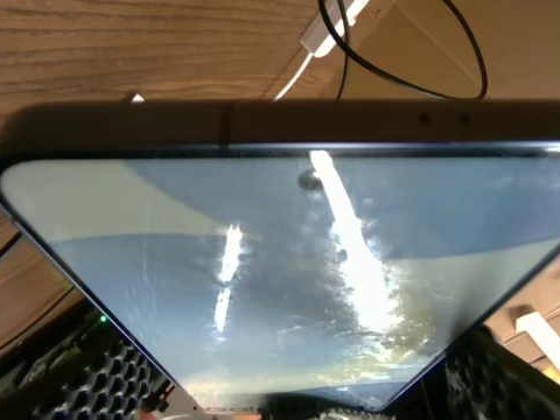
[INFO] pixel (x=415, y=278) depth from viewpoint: 67 mm
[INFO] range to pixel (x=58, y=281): 375 mm
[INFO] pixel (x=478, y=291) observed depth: 70 mm
